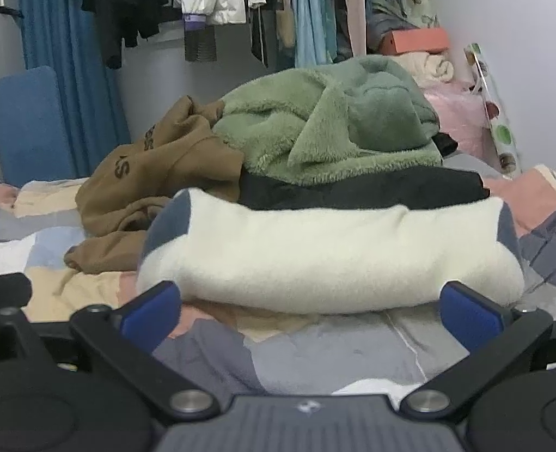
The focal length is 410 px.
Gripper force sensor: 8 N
The spot at pixel <427, 79> — depth?

Maybe 1.92 m.

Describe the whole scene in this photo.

Several soft cloth items lie on a surface covered with a multicolored sheet, including a long cream piece with dark ends and brown, green and black items behind it. More clothes hang in the background near a pale wall. Parts of a dark gripper with blue pads show at the bottom.

Any idea how far the blue curtain located at <54, 15> is from the black garment located at <359, 184>?

Estimated: 2.50 m.

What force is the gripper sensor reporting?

The gripper force sensor reads 8 N.

Find the depth of the spot at pixel <405, 4>.

Estimated at 2.12 m.

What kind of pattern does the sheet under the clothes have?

Patches of different colors

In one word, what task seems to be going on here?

Folding

